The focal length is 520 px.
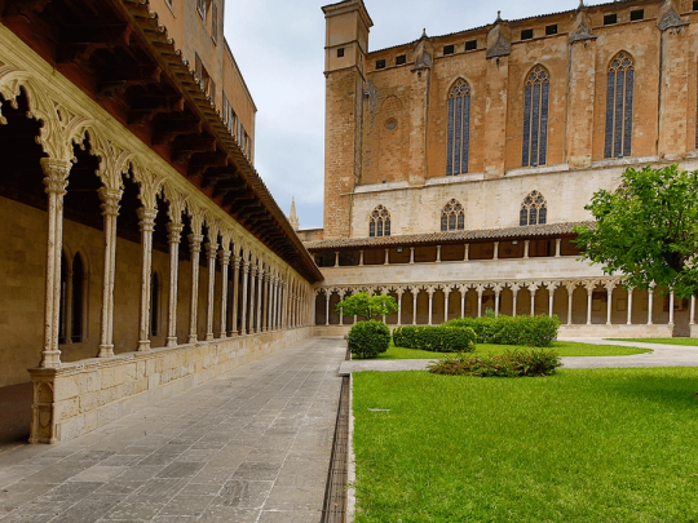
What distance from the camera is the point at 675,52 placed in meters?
38.6

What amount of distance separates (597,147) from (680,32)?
30.3 ft

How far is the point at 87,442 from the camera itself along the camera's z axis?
600cm

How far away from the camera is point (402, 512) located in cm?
399

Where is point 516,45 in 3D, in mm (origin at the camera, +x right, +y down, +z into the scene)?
(13679, -17712, 43337)

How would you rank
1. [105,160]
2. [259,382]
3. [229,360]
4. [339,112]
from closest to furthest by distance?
1. [105,160]
2. [259,382]
3. [229,360]
4. [339,112]

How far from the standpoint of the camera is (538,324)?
22.5 m

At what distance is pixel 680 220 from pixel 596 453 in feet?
15.2

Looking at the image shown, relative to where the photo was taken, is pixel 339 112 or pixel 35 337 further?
pixel 339 112

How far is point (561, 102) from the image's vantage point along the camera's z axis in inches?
1645

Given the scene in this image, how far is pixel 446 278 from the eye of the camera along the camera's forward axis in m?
36.6

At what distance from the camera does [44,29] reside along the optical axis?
567 centimetres

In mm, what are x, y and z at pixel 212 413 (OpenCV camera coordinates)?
(-2110, 2355, 7923)

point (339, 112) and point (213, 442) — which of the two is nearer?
point (213, 442)

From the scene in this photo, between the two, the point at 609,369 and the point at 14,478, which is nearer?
the point at 14,478

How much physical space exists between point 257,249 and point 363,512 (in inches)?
626

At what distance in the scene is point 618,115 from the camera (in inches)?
1602

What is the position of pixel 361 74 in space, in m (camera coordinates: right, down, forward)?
(1.06, -16.99, 47.20)

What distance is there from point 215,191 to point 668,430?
10.4 meters

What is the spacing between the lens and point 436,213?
43.6 m

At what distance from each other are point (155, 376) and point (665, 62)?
43.1 meters

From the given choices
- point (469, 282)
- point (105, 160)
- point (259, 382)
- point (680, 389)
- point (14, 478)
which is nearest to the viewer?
point (14, 478)

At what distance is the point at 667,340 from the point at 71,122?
99.4ft
